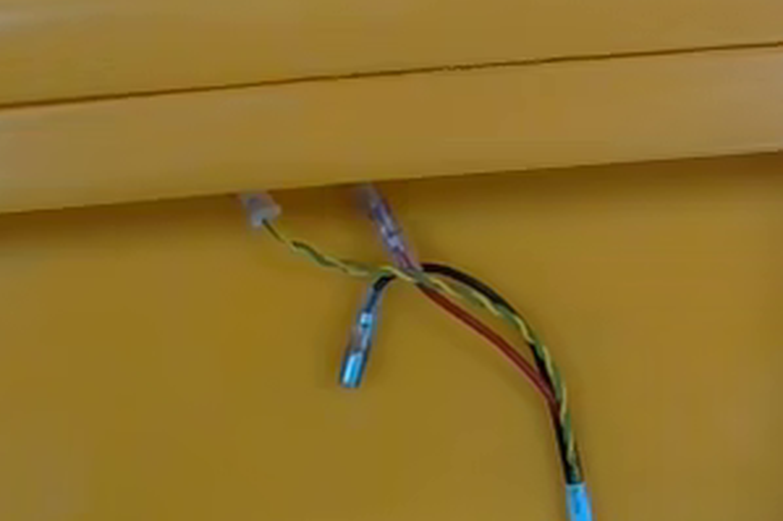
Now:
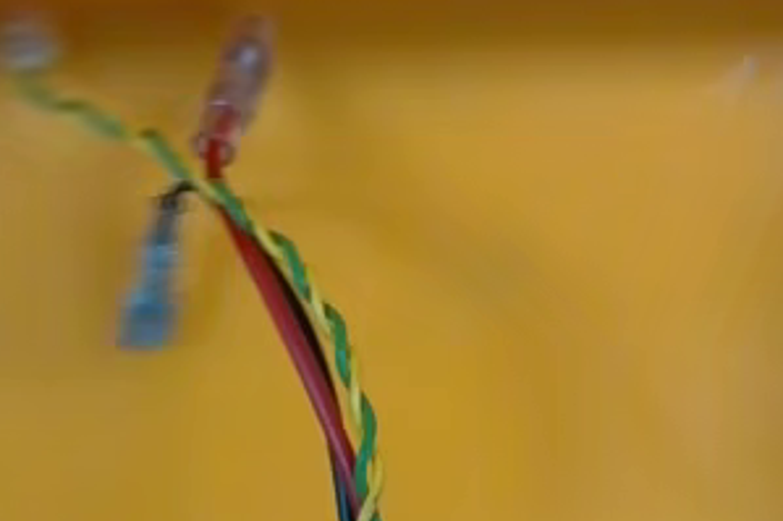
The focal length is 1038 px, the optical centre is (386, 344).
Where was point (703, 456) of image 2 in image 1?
[738, 442]
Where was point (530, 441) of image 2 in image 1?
[625, 437]
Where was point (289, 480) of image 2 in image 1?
[471, 469]
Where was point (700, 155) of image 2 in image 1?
[728, 253]
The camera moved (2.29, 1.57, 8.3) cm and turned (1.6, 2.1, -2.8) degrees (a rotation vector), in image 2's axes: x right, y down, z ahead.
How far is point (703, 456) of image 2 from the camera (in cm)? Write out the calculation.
In image 1: (738, 442)
Lens distortion: small
Corrected for the turn = (738, 442) rotated by (-1.6, -2.1, 2.8) degrees = (691, 486)
Parallax in y = 486 - 456 = 30 px
Pixels from centre = 486 - 344 = 142 px
Depth = (focal length * move down - pixels from centre * move ahead) / parallax = (1038 * 1.57 - 142 * 8.3) / 30 = (1629.66 - 1178.6) / 30 = 451.06 / 30 = 15.0 cm
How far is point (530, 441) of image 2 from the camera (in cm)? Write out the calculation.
In image 1: (625, 437)
Lens distortion: small
Corrected for the turn = (625, 437) rotated by (-1.6, -2.1, 2.8) degrees = (580, 476)
Parallax in x = 580 - 530 = 50 px
Pixels from centre = 580 - 386 = 194 px
Depth = (focal length * move right - pixels from centre * move ahead) / parallax = (1038 * 2.29 - 194 * 8.3) / 50 = (2377.02 - 1610.2) / 50 = 766.82 / 50 = 15.3 cm
